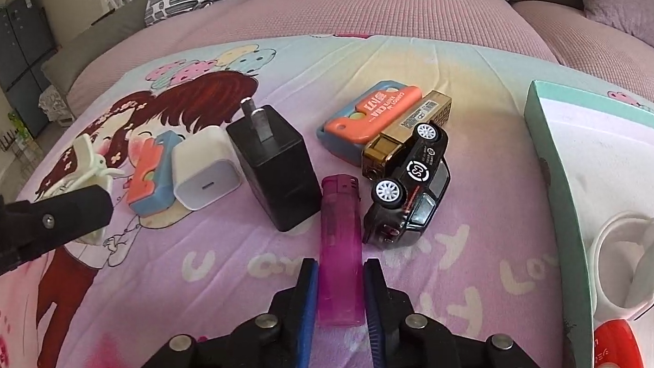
**Does a 0.04 m opening suffice to grasp the pink lighter across its width?**
yes

**How far would I have to move to get from the bed sheet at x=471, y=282 to the tray at x=559, y=190 in a straight line? Use m. Tell me briefly.**
~0.065 m

